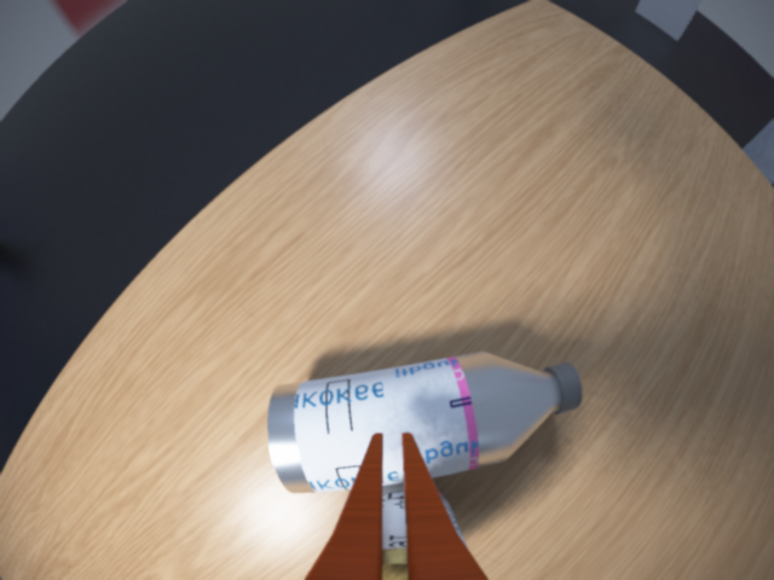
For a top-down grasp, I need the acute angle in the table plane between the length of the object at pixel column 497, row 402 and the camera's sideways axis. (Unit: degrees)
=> 9
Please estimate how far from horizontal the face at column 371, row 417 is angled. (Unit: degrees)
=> 15
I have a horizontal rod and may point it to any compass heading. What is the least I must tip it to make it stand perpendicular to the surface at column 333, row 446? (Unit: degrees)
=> 84
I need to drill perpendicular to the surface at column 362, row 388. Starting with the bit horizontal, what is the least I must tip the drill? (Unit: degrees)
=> 44
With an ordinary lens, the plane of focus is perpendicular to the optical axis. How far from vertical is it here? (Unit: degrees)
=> 73
